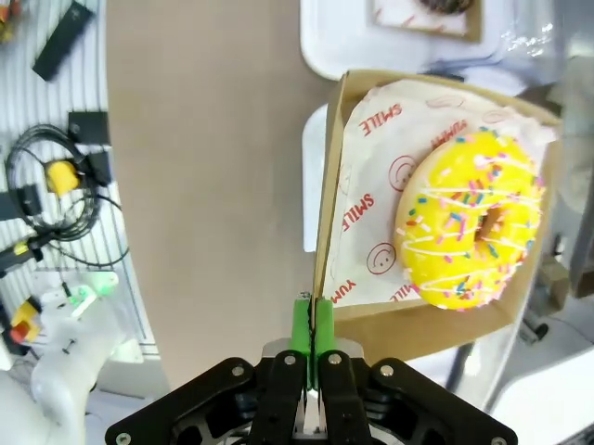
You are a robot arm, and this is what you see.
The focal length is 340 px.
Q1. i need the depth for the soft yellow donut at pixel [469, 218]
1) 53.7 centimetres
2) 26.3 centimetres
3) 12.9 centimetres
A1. 3) 12.9 centimetres

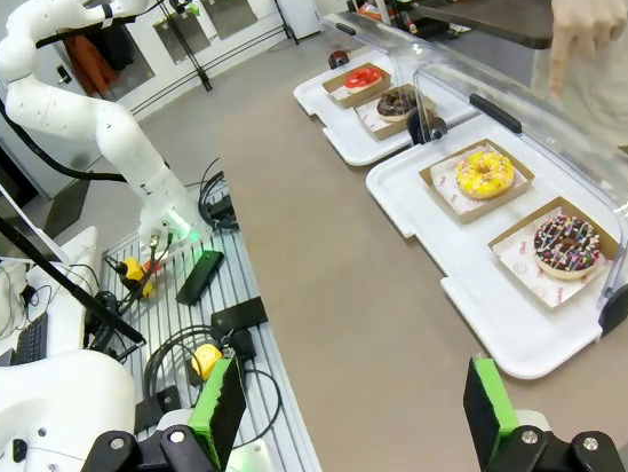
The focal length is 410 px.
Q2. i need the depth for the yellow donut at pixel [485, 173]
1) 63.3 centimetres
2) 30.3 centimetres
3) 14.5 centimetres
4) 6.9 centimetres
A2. 1) 63.3 centimetres

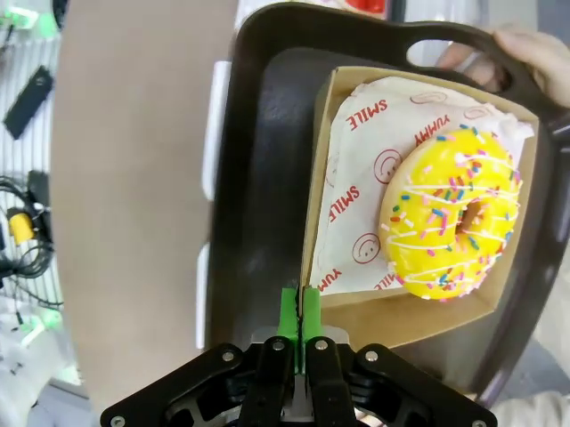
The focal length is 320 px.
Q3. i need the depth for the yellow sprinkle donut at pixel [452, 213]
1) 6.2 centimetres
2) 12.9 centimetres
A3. 2) 12.9 centimetres

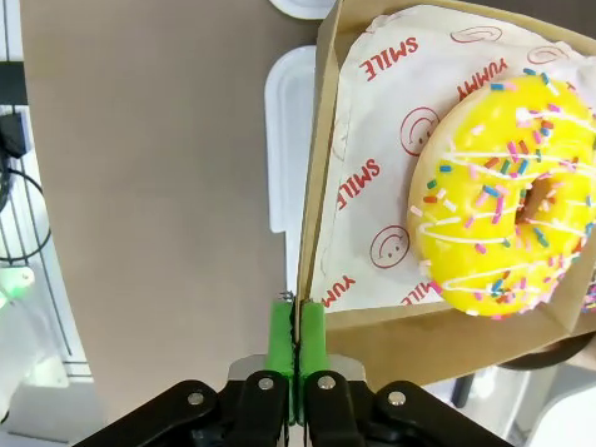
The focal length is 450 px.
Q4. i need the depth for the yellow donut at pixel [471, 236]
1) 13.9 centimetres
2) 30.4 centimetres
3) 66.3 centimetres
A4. 1) 13.9 centimetres

